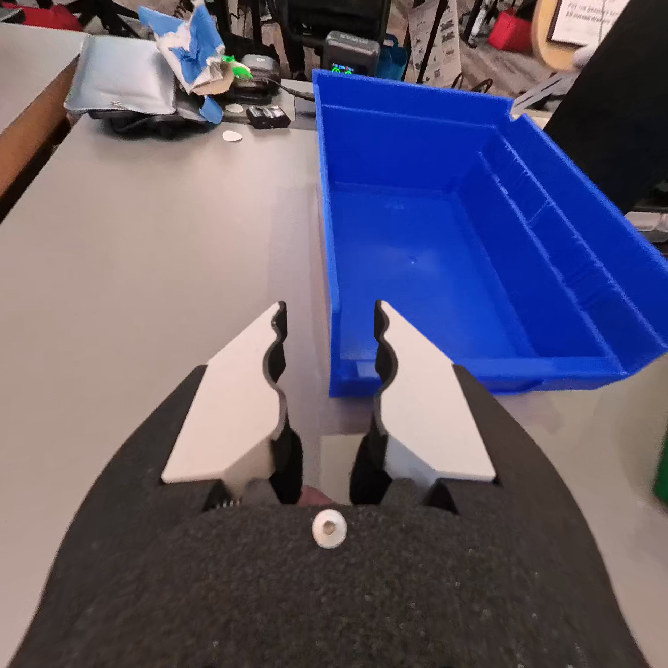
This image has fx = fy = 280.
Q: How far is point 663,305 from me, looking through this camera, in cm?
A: 17.1 centimeters.
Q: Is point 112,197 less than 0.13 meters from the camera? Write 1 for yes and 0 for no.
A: 0
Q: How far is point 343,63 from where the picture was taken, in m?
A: 0.386 meters.
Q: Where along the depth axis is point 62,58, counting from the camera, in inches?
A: 15.2 inches.
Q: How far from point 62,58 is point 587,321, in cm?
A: 69.7 centimeters.
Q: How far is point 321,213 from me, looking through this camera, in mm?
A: 305 millimeters.
